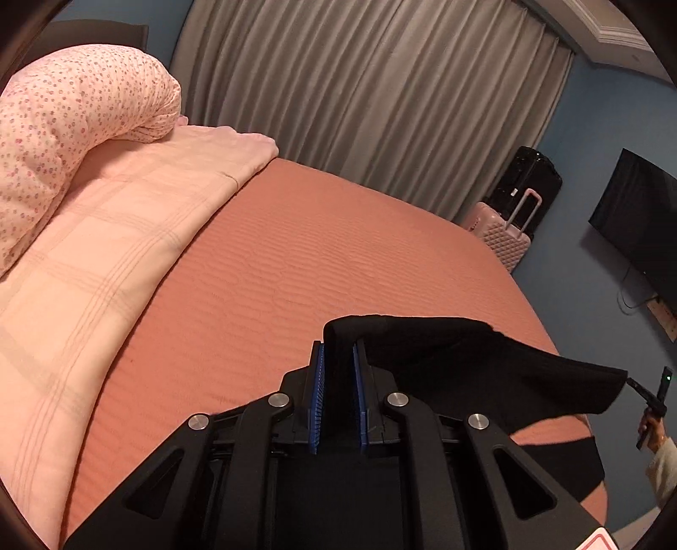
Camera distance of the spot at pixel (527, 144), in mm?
1151 millimeters

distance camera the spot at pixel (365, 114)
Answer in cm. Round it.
117 centimeters

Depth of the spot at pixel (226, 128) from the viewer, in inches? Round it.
34 inches

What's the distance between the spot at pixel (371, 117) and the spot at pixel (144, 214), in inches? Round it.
48 inches

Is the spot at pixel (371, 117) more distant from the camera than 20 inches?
yes

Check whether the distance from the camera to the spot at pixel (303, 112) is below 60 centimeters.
no

